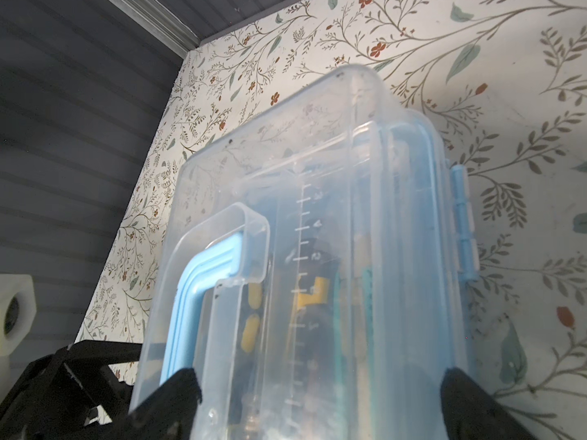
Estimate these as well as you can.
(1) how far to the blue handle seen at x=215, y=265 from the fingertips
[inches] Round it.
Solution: 3
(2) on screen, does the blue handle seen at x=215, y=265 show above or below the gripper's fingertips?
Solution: above
